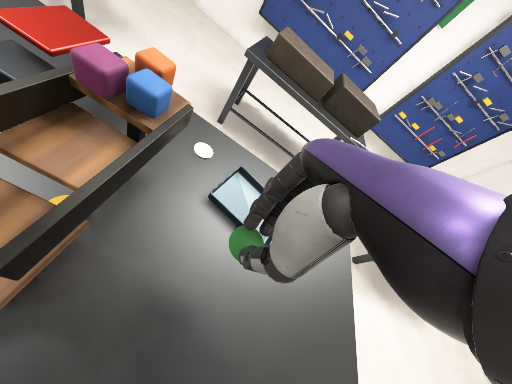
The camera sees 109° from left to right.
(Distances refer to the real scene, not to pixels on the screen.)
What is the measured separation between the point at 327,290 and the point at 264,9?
11.406ft

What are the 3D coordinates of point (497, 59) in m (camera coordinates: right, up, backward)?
(2.995, 1.643, -2.281)

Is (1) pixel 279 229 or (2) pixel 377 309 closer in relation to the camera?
(1) pixel 279 229

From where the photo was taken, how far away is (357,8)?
2.320m

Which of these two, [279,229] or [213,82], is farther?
[213,82]

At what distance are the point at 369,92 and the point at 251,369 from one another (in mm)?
3825

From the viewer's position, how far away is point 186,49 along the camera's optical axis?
2150 mm

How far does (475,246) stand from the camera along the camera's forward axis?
0.207 feet

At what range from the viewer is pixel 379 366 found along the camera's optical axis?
4.889 ft

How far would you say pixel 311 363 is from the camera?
44.9 cm

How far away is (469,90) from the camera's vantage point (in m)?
2.574

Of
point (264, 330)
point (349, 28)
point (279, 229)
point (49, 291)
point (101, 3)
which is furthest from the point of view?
point (349, 28)

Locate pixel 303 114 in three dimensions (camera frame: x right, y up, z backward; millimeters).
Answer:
(791, 1291, -3064)

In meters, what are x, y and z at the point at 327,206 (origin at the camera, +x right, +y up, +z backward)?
(0.047, -0.010, -0.122)

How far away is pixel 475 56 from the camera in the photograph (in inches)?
91.87

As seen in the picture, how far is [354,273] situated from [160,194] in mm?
2047

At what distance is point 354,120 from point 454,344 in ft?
9.772

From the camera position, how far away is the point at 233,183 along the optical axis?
1.903 feet

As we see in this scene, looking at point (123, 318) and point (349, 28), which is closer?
point (123, 318)

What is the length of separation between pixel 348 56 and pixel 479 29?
1.482 metres

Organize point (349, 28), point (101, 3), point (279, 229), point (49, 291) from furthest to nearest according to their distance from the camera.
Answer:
point (349, 28), point (101, 3), point (49, 291), point (279, 229)

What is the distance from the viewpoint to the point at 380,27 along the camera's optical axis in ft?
7.813

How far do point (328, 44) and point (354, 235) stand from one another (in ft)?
11.316
